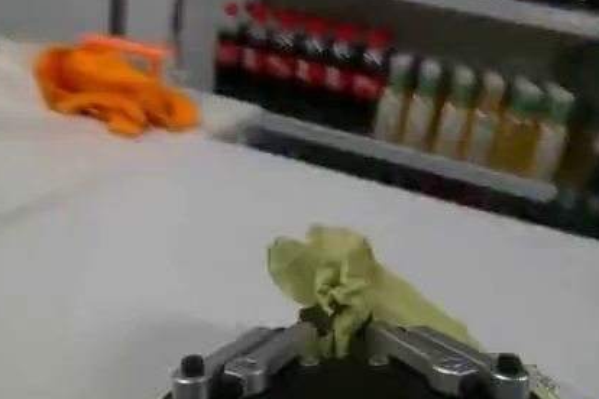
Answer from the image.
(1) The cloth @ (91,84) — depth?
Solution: Roughly 68.8 centimeters
